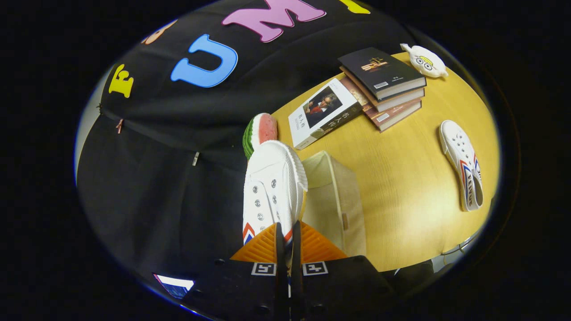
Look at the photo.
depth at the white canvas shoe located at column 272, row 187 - 5.7 inches
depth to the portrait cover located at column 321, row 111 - 17.0 inches
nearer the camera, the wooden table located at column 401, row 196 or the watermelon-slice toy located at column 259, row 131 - the wooden table
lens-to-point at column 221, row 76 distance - 21.3 inches
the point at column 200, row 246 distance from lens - 26.7 inches
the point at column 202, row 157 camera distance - 38.5 inches
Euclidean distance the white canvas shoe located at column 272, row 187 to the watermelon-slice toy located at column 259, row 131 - 18.0 inches
